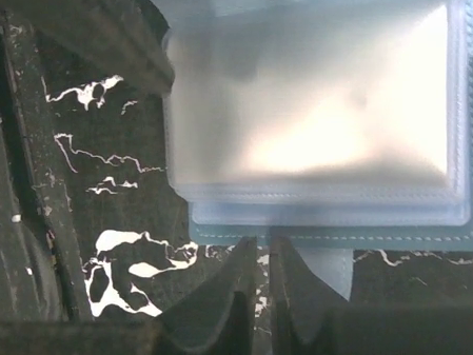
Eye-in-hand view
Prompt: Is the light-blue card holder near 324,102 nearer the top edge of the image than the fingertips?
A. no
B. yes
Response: B. yes

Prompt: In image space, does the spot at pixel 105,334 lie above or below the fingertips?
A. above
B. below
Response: B. below

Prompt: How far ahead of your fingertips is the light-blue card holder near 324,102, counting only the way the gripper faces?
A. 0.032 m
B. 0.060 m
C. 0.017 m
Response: A. 0.032 m

